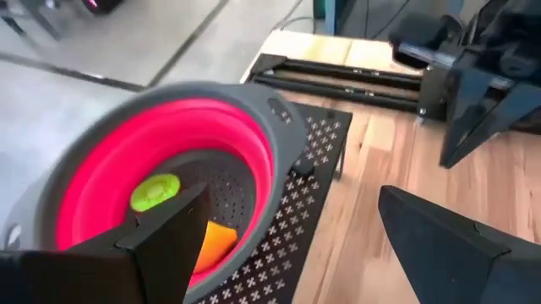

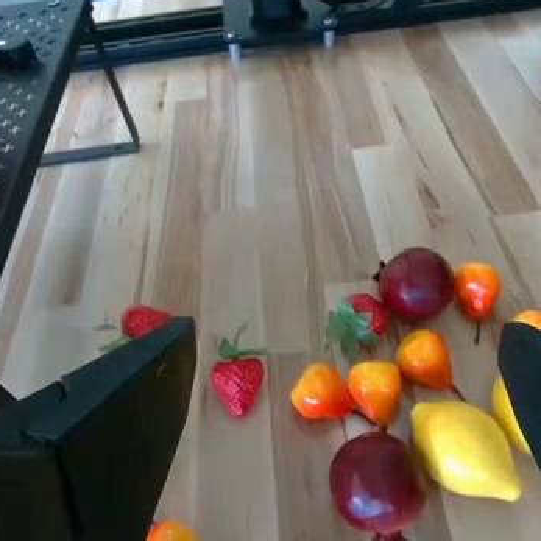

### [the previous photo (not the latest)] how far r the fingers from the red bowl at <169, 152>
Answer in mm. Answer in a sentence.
From the end effector fingertips to the red bowl at <169, 152> it is 225 mm.

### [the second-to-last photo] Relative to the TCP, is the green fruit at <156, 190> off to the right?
no

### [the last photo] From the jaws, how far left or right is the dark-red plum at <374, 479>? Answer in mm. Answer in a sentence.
Taken left-right from the claw, the dark-red plum at <374, 479> is located 23 mm to the right.

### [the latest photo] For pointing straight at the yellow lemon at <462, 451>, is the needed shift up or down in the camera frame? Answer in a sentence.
For the fingers to point right at the yellow lemon at <462, 451>, the wrist-cam view says move down.

